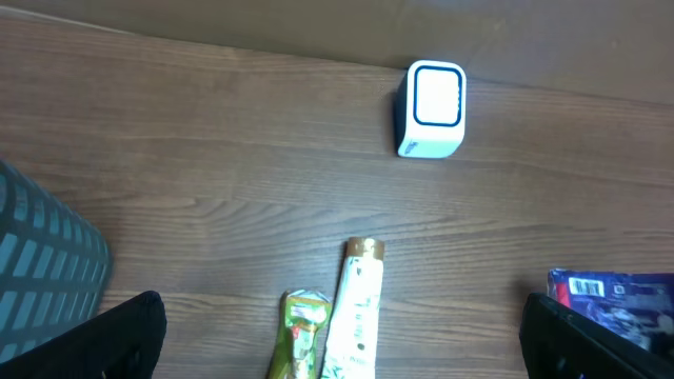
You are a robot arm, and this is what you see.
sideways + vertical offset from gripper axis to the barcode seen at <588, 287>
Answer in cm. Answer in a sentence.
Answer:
It's 30.2 centimetres to the right and 21.5 centimetres down in the gripper's frame.
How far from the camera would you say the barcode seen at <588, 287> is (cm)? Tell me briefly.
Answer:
The depth is 41.1 centimetres.
